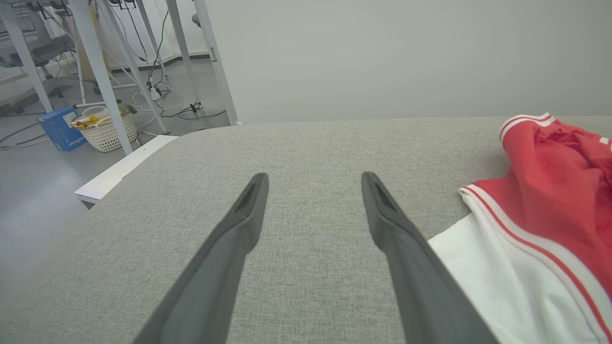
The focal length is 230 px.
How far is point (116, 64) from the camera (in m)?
2.480
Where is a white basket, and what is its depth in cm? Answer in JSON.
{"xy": [103, 131], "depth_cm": 107.6}
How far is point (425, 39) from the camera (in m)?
0.509
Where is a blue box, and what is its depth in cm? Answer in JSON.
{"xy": [60, 131], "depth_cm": 113.3}
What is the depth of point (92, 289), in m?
0.192
